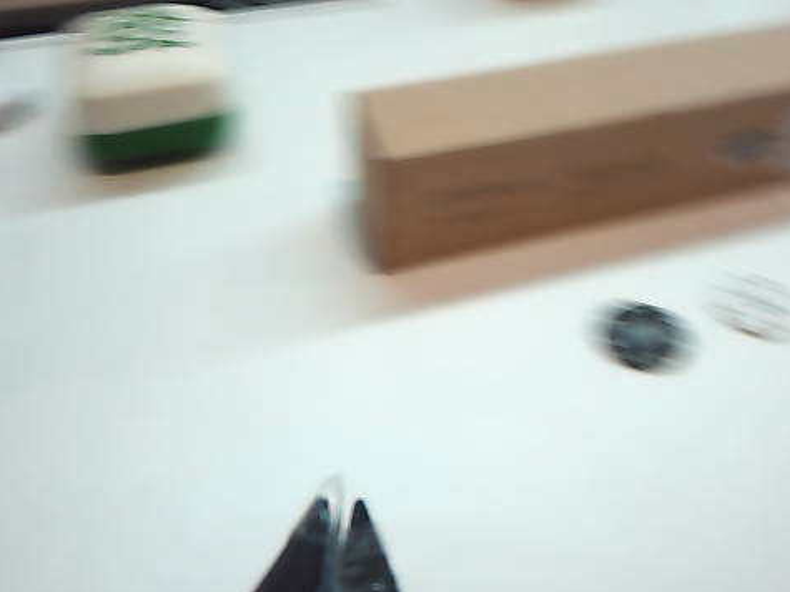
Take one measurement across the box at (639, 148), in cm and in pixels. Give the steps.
Real span ≈ 8.1 cm
Edges: (624, 51), (649, 207)
Span in pixels = √((649 - 624)² + (207 - 51)²) = 158 px
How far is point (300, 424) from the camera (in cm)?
29.9
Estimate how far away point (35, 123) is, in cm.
46.3
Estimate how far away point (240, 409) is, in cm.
30.5
